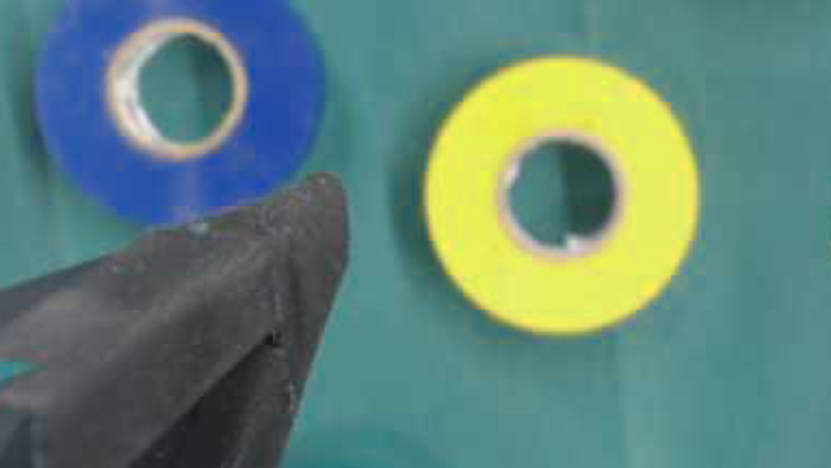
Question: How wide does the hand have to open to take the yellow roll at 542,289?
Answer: 0.076 meters.

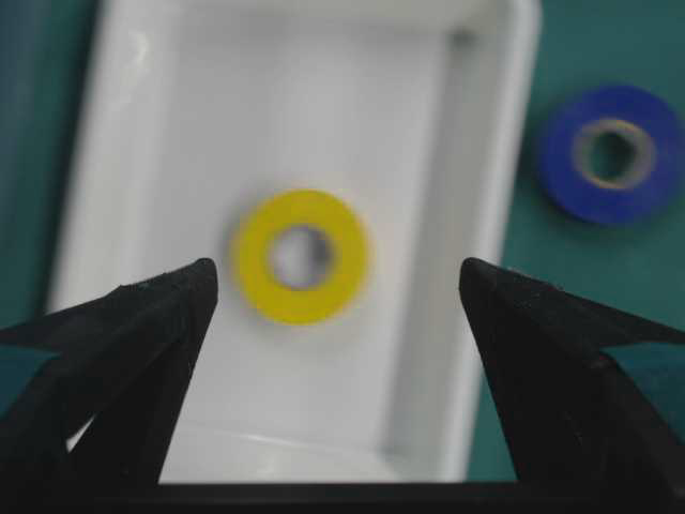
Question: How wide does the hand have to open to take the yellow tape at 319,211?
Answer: 0.073 meters.

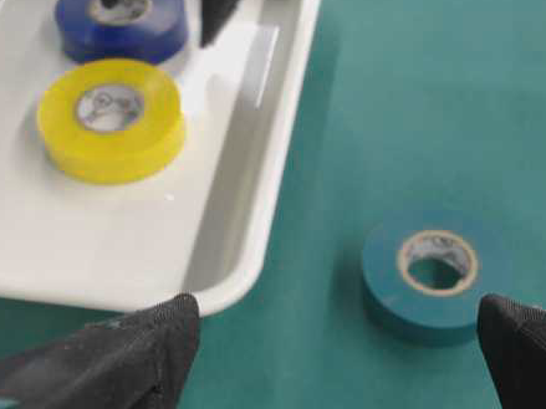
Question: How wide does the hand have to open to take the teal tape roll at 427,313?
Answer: 0.068 meters.

